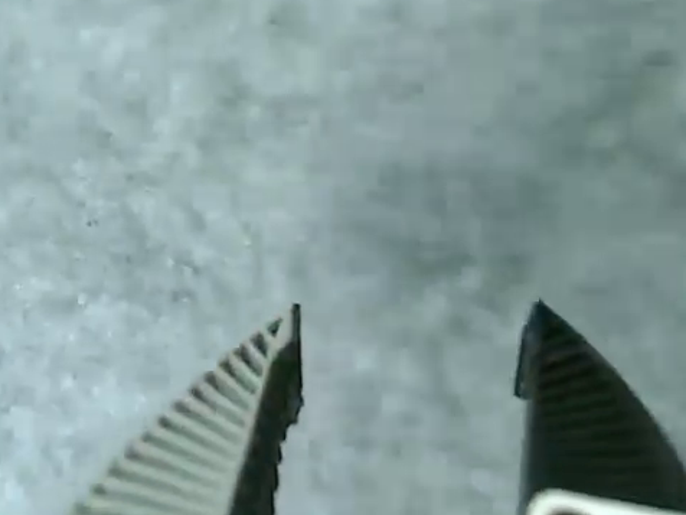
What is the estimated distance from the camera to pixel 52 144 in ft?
0.518

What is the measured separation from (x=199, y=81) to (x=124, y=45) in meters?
0.019

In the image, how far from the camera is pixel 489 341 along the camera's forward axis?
15.6cm

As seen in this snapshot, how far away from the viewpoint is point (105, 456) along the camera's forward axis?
16.8 centimetres

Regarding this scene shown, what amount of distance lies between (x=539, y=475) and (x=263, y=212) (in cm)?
9.3

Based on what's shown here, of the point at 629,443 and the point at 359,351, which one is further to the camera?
the point at 359,351

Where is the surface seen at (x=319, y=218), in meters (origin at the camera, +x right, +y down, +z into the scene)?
(-0.006, -0.009, 0.155)

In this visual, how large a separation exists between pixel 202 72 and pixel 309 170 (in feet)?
0.111

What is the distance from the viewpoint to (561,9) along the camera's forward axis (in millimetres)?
146

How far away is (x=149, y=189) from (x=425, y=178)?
66 mm

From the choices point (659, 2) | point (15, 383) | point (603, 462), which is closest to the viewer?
point (603, 462)

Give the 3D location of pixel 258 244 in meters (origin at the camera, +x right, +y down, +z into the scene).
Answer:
(-0.020, -0.003, 0.157)

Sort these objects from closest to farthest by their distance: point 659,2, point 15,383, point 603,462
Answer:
point 603,462, point 659,2, point 15,383

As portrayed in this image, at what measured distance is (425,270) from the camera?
0.155 meters

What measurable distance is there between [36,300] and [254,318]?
5.4 centimetres

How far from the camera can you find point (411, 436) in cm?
16.0

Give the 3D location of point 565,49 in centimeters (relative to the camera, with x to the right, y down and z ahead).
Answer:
(5.2, -4.8, 14.7)

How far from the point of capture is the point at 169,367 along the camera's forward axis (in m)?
0.163

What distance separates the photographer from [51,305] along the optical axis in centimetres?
16.4

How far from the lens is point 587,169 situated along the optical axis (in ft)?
0.491

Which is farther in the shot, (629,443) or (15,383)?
(15,383)

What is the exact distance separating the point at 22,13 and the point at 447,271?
11.7 centimetres

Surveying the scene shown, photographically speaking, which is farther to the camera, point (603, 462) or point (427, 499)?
point (427, 499)
